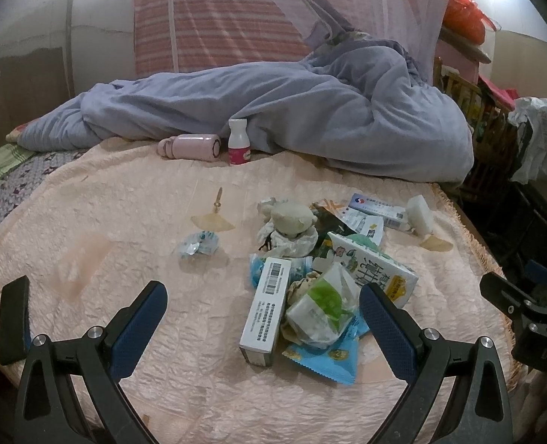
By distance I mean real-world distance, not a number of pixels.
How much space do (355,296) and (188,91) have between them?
582mm

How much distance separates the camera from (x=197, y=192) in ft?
1.354

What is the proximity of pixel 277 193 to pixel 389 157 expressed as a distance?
0.229 metres

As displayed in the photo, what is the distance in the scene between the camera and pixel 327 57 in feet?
1.648

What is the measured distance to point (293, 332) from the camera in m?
0.207

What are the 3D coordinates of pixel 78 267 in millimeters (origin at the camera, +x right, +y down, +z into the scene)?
(-288, 69, 248)

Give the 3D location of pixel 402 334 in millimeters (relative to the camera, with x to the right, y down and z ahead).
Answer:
(48, 41, 68)

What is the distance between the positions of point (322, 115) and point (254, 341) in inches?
16.27

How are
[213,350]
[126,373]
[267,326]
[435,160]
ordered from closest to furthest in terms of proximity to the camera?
[126,373] < [267,326] < [213,350] < [435,160]

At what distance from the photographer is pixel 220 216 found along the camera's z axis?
37.5cm

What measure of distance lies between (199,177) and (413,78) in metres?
0.619

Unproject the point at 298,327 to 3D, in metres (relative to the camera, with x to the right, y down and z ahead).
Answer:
(0.024, 0.097, 0.196)

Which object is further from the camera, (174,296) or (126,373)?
(174,296)

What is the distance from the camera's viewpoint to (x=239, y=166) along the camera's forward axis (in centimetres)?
46.4

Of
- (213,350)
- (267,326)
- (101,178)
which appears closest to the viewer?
(267,326)

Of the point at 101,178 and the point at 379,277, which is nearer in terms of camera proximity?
the point at 379,277

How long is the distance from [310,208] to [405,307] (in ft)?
0.642

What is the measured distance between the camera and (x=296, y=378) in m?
0.184

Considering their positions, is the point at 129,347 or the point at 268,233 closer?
the point at 129,347

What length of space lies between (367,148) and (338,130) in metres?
0.065

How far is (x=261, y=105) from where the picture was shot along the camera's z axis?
0.435 meters

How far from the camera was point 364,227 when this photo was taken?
0.349 metres

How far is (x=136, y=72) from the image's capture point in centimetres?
116.7
